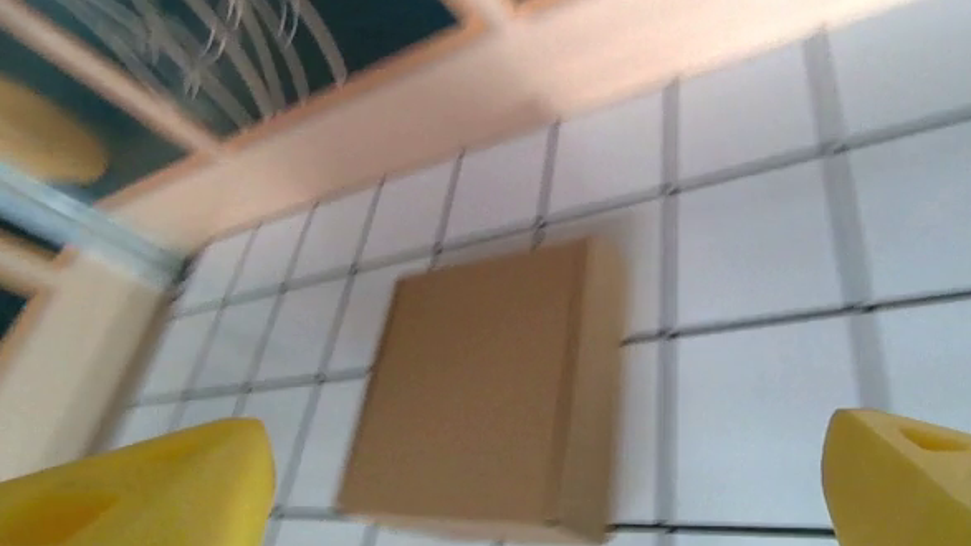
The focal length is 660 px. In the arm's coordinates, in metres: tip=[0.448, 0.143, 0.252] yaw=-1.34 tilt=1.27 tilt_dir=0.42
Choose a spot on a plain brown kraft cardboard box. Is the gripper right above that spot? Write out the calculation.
Plain brown kraft cardboard box: at (488, 384)
Where the gripper would land: below the image
Gap right in the image ~ -0.142 m
Gap up in the image ~ 0.134 m
Image right, in the arm's axes = (cos(yaw), sin(yaw)) = (cos(-1.34), sin(-1.34)) = (0.229, -0.973)
Image up, in the arm's axes = (-sin(yaw), cos(yaw)) = (0.973, 0.229)
Move = gap right * image right + gap up * image up = -0.142 * (0.229, -0.973) + 0.134 * (0.973, 0.229) = (0.098, 0.169) m
Goal = tip + move = (0.448, 0.143) + (0.098, 0.169) = (0.546, 0.312) m
Distance to move = sqrt(0.098**2 + 0.169**2) = 0.195 m
Lined up (within 0.02 m)? 0.195 >= 0.02, so no
